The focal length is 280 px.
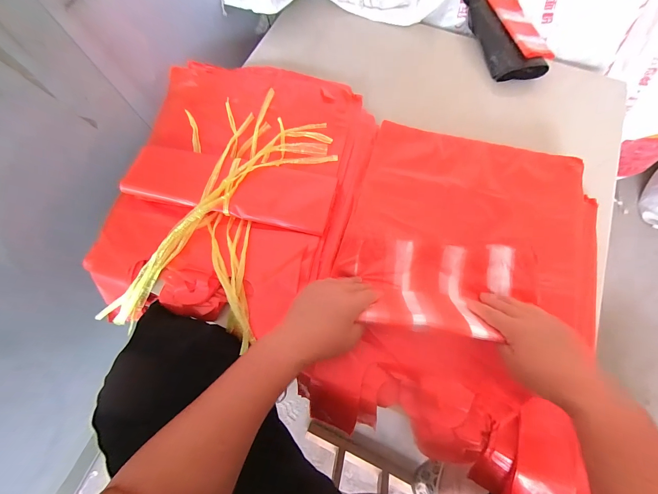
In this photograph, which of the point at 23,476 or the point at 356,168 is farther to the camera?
the point at 23,476

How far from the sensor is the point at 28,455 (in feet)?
2.188

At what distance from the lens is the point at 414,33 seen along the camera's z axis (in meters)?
0.663

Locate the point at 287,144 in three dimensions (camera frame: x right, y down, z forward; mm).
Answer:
(-79, -193, 524)

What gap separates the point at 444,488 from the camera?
0.623 meters

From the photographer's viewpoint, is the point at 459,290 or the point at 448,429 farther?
the point at 459,290

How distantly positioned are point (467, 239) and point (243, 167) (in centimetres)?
39.2

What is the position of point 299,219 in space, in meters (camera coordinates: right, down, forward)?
(-0.050, -0.045, 0.467)

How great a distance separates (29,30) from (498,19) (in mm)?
812

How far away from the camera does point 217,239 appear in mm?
463

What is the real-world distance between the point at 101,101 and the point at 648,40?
1173 millimetres

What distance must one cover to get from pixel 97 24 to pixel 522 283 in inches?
30.85

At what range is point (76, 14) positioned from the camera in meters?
0.410

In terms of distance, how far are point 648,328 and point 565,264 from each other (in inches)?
30.22

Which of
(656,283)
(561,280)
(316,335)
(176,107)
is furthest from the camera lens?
(656,283)

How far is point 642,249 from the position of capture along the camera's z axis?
905 millimetres

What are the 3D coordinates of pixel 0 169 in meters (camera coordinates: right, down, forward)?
(-0.457, -0.108, 0.387)

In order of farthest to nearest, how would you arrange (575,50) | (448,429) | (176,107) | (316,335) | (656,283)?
(656,283)
(575,50)
(176,107)
(448,429)
(316,335)

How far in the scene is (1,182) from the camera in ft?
1.319

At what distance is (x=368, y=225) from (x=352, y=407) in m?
0.274

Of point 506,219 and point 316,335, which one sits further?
point 506,219

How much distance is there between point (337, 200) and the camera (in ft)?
1.620

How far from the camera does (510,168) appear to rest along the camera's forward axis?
47.1cm
